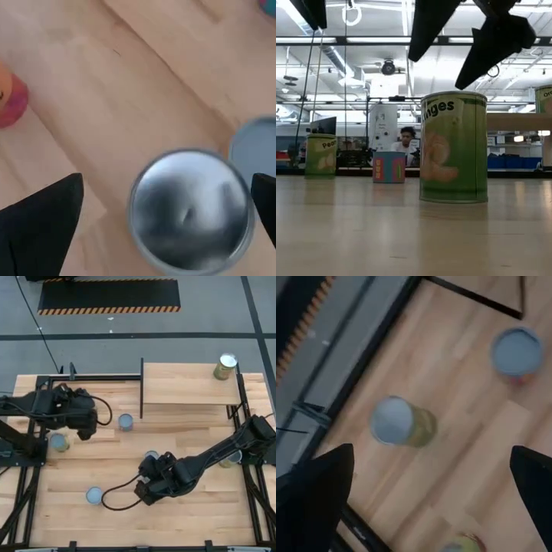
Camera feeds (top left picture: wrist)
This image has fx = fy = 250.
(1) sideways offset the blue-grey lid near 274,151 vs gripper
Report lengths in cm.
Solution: I'd say 8.2 cm right.
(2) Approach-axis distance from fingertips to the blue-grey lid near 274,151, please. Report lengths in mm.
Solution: 73 mm or so.
